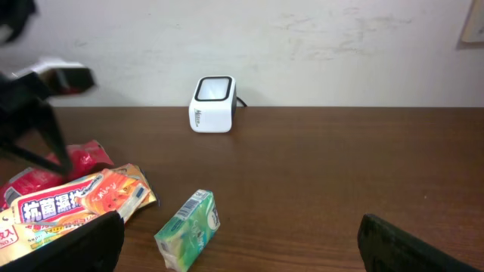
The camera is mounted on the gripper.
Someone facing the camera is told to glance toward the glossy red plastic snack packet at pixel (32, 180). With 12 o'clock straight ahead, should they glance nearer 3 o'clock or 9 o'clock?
3 o'clock.
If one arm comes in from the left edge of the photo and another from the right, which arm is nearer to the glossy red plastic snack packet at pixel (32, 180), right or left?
Left.
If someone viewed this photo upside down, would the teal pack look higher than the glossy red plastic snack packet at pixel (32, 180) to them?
Yes.
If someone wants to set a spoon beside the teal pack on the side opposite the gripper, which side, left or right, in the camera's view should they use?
Left.
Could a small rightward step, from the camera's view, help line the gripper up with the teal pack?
No.
